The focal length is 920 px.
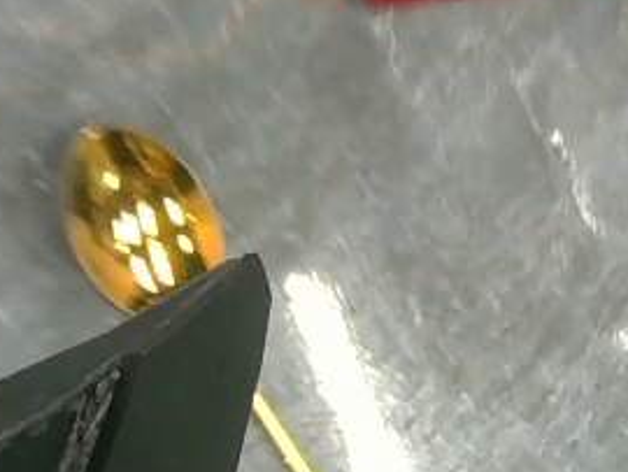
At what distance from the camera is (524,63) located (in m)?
0.36

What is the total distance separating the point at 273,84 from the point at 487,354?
12.7 cm

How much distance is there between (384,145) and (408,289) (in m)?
0.05

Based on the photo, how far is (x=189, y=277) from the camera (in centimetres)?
28.7

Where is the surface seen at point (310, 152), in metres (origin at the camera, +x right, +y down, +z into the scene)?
(-0.001, -0.030, 0.329)

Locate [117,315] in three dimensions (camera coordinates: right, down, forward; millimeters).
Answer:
(-60, 24, 307)

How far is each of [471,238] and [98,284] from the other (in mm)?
134

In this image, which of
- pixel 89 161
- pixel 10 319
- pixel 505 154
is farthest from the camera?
pixel 505 154

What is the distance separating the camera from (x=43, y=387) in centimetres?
10.0

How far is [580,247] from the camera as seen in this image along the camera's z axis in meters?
0.36

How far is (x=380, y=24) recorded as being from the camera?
0.34 meters

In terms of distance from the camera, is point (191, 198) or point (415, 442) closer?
point (191, 198)

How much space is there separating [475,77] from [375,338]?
0.354ft

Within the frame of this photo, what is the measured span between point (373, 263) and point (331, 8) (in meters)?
0.10

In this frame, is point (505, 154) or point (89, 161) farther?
point (505, 154)

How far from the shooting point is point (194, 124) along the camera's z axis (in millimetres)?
318

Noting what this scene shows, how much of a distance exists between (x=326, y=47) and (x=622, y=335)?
165 millimetres

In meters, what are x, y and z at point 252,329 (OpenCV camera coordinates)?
(-0.009, 0.014, 0.145)

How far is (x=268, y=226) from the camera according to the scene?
0.32m

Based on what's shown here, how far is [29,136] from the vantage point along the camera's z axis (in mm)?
303

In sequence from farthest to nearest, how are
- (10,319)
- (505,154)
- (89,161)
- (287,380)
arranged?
(505,154)
(287,380)
(10,319)
(89,161)

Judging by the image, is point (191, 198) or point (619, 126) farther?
point (619, 126)

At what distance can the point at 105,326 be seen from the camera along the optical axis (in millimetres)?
306
